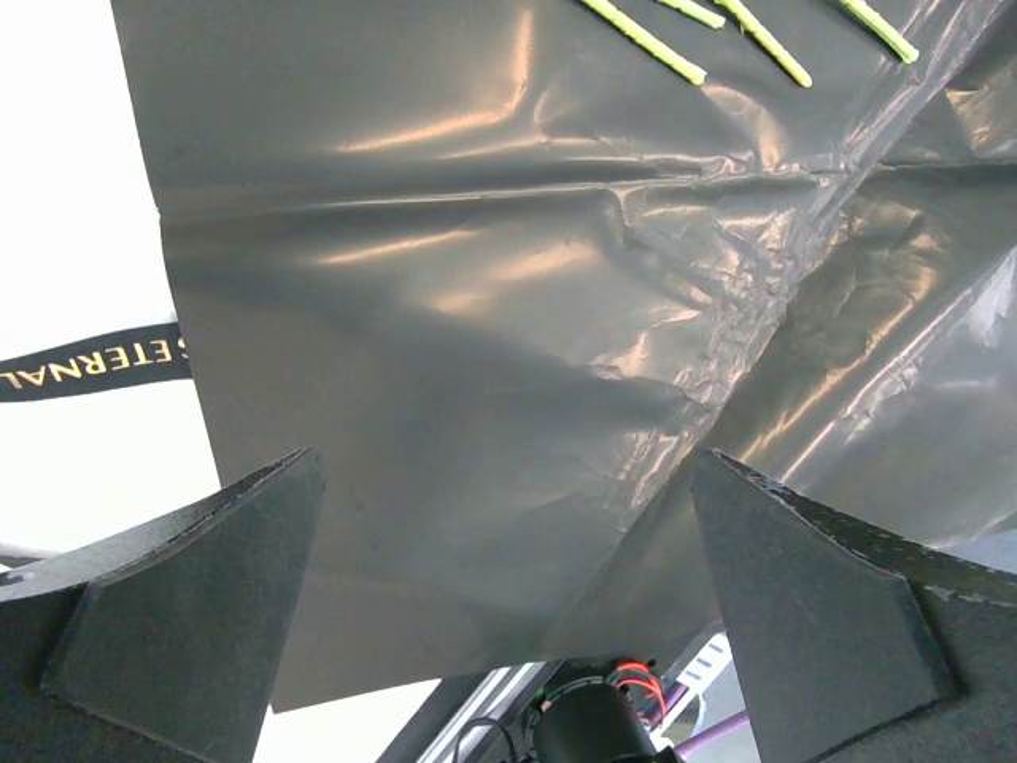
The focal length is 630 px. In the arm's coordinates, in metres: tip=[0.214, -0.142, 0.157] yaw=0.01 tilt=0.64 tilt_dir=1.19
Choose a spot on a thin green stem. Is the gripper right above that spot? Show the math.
Thin green stem: pixel (647, 40)
Going straight down, the gripper lands at: (419, 339)
Error right in the picture ≈ 0.099 m
Error up in the picture ≈ 0.125 m
Picture right, in the arm's axes = (cos(yaw), sin(yaw)) = (cos(0.01), sin(0.01)) = (1.000, 0.010)
Picture up, in the arm's axes = (-sin(yaw), cos(yaw)) = (-0.010, 1.000)
Move = error right * picture right + error up * picture up = 0.099 * (1.000, 0.010) + 0.125 * (-0.010, 1.000) = (0.098, 0.126) m
Target = tip + move = (0.214, -0.142) + (0.098, 0.126) = (0.312, -0.016) m
Length of the move = sqrt(0.098^2 + 0.126^2) = 0.160 m
Lined up (within 0.02 m)? 0.160 >= 0.02, so no
